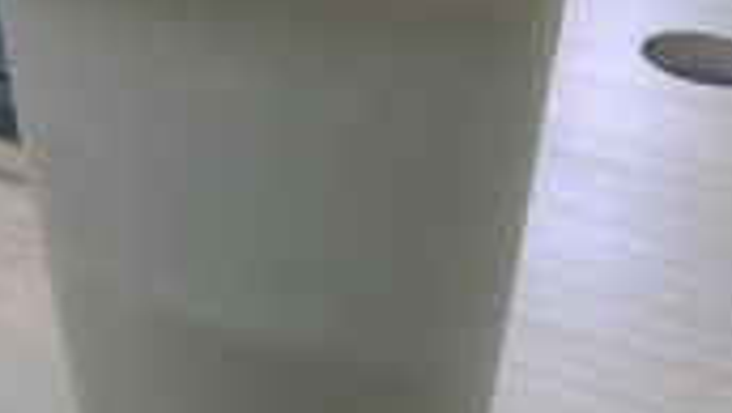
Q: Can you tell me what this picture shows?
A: A blurry close-up of a plain, pale grey cup on a light tabletop with faint wood-like grain and an oval hole at the upper right.
Q: Estimate the camera's range to the tumbler at <287, 108>. (in cm) Number only.
A: 10.2
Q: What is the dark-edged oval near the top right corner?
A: Hole
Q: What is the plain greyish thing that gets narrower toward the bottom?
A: A cup
